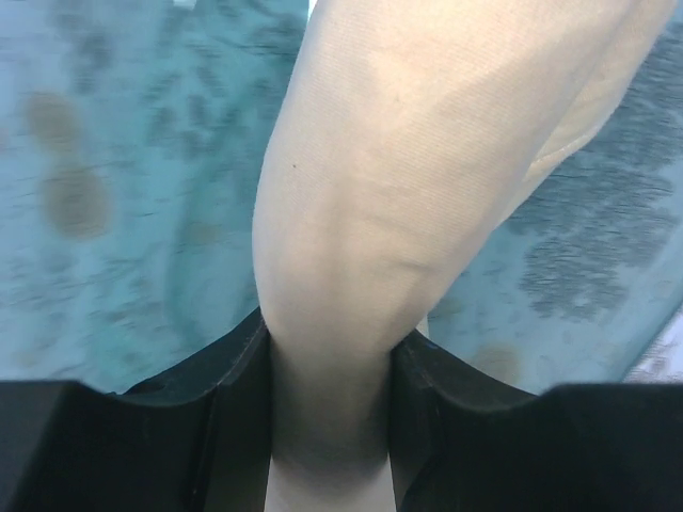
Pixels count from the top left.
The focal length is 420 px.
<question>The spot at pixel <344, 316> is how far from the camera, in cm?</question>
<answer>10.1 centimetres</answer>
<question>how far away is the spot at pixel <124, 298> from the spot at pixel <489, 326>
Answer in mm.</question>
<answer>202 millimetres</answer>
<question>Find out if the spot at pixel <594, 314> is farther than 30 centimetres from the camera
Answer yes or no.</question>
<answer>No</answer>
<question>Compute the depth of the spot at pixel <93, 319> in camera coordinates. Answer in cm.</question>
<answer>23.8 centimetres</answer>
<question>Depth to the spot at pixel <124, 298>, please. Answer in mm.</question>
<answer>232 millimetres</answer>
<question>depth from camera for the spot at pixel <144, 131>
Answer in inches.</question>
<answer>8.0 inches</answer>
